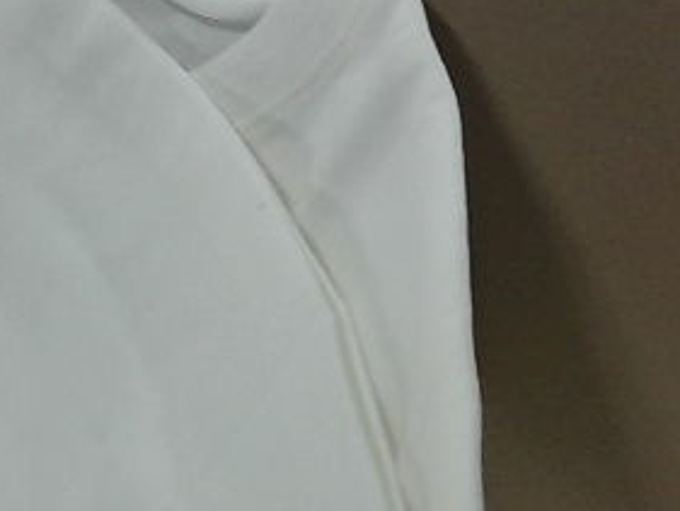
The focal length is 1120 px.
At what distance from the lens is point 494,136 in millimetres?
276

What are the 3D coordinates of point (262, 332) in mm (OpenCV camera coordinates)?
(-20, 20, 294)

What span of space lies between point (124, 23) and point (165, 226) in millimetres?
57

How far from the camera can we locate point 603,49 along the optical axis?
0.265 m

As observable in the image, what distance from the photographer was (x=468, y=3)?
27.5 centimetres

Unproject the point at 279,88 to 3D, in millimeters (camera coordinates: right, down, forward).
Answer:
(-16, -44, 293)

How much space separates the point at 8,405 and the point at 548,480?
15.8 cm

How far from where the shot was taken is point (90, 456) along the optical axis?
1.066ft

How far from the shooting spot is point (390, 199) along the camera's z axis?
278 mm

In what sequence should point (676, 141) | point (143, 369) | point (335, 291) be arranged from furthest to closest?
1. point (143, 369)
2. point (335, 291)
3. point (676, 141)

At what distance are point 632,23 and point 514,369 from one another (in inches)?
3.54

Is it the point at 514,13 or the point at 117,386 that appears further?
the point at 117,386

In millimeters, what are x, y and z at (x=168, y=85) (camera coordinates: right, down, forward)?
(-47, -46, 304)

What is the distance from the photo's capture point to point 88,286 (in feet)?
1.047

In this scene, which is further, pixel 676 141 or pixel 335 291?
pixel 335 291

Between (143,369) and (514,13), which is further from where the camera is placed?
(143,369)

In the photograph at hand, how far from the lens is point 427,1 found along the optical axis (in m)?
0.278

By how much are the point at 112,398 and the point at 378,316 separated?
90 mm

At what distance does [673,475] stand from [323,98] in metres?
0.128

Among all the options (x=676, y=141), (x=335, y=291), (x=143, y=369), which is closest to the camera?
(x=676, y=141)

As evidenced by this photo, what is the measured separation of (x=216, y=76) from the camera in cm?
29.9

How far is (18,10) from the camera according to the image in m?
0.317

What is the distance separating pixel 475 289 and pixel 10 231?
0.138 metres
